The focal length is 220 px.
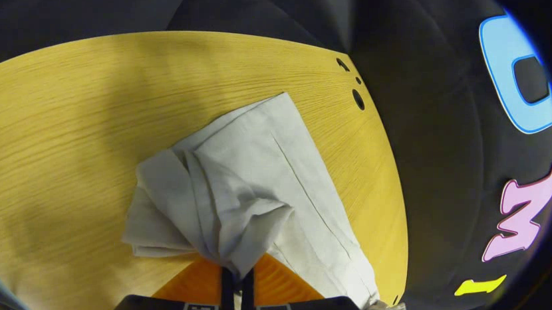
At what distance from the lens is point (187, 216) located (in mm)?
111

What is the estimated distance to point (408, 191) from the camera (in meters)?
0.603

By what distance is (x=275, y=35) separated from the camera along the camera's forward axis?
0.536 meters

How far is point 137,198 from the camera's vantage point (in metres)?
0.101

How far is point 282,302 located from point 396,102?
628 mm

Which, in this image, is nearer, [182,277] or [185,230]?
[182,277]

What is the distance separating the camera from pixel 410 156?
561 mm

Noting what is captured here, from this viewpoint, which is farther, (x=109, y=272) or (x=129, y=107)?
(x=129, y=107)

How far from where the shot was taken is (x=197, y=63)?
0.166 meters

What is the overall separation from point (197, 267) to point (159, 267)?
0.031 m

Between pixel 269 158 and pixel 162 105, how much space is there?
100 millimetres

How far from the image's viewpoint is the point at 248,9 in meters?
0.449

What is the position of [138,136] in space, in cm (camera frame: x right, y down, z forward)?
(-8.8, -1.4, 11.6)

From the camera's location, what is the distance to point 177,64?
0.495 feet

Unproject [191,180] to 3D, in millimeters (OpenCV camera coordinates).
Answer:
(-52, 18, 122)

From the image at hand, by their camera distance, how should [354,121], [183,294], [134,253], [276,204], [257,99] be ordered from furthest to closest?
1. [354,121]
2. [257,99]
3. [276,204]
4. [134,253]
5. [183,294]

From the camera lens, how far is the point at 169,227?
0.106 metres

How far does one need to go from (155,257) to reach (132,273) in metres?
0.020

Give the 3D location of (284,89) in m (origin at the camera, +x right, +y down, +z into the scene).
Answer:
(0.012, -0.090, 0.246)

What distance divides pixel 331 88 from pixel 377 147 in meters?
0.219

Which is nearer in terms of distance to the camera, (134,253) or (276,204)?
(134,253)

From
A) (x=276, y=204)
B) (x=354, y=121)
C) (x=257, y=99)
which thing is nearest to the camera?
(x=276, y=204)

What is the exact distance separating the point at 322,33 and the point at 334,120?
40.8 cm
